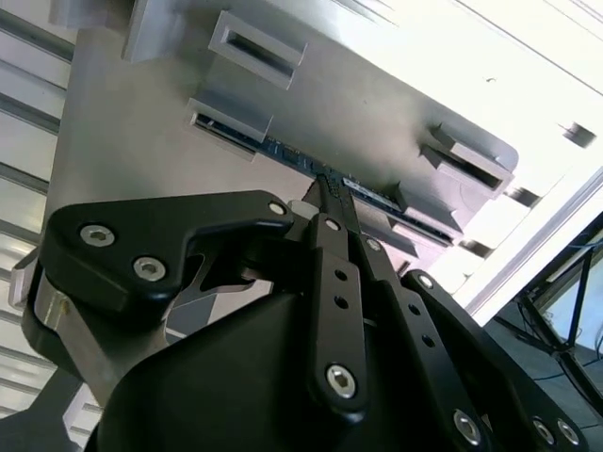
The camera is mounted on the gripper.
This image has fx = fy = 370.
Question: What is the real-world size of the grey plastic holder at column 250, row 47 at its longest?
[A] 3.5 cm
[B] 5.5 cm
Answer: A

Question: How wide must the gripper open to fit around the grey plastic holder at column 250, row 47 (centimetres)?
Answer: 1.5 cm

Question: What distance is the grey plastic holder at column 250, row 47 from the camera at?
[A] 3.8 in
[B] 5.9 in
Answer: B

